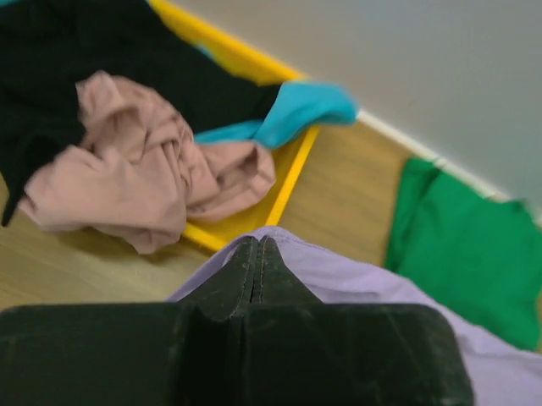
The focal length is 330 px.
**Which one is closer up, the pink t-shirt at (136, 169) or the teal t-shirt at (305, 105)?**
The pink t-shirt is closer.

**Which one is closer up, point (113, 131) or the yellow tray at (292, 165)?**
Point (113, 131) is closer.

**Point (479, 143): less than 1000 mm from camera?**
Yep.

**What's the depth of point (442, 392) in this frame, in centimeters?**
2.9 cm or so.

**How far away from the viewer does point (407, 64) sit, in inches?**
Point (407, 64) sits about 15.7 in away.

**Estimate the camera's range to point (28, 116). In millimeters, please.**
The depth is 282 mm.

